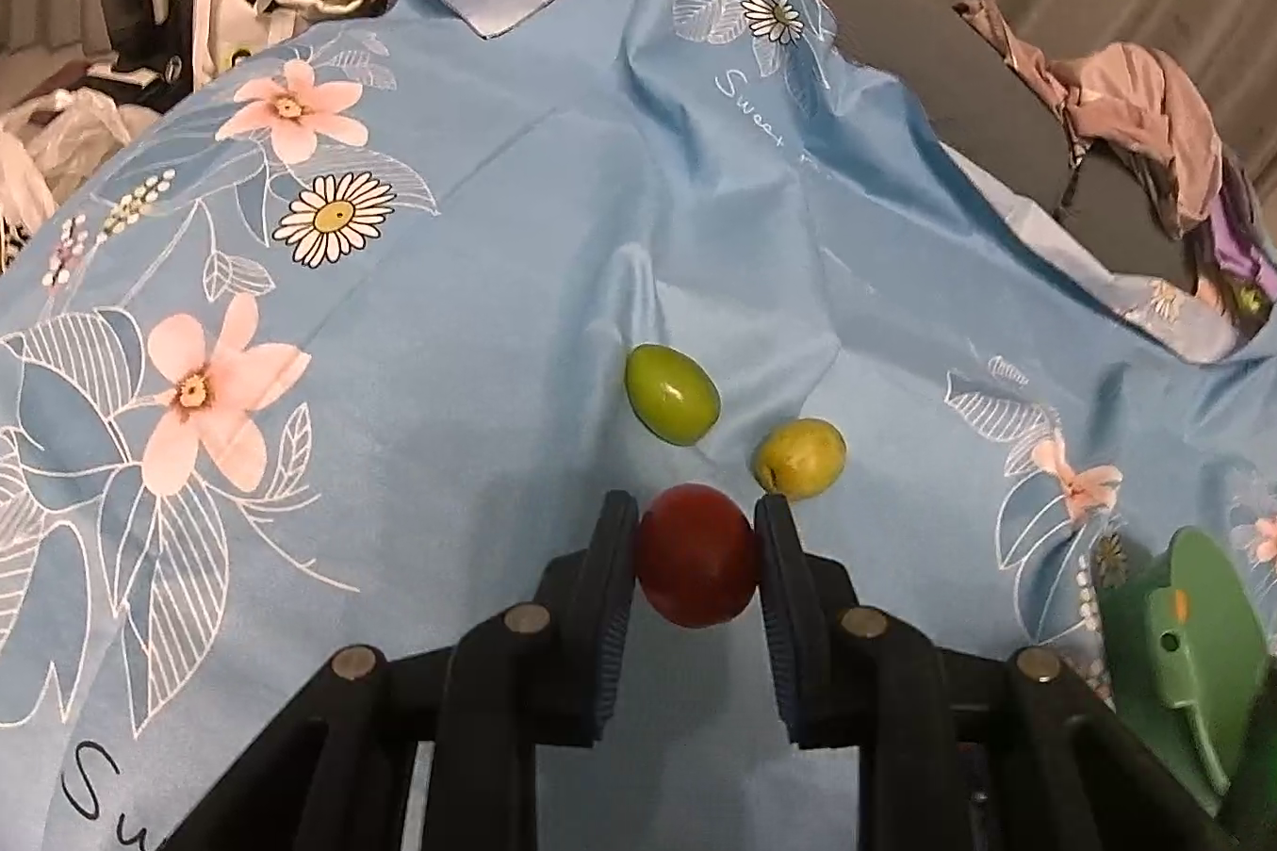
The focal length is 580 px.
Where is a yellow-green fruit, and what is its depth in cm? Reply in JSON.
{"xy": [801, 459], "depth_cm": 24.1}
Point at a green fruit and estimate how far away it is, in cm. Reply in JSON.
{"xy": [671, 393], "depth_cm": 23.7}
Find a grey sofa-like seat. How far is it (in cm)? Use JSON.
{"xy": [947, 33], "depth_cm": 49.7}
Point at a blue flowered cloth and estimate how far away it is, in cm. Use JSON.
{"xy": [476, 278], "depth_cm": 25.9}
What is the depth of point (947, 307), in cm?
43.9
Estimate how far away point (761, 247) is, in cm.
32.5
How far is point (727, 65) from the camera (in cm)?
46.3
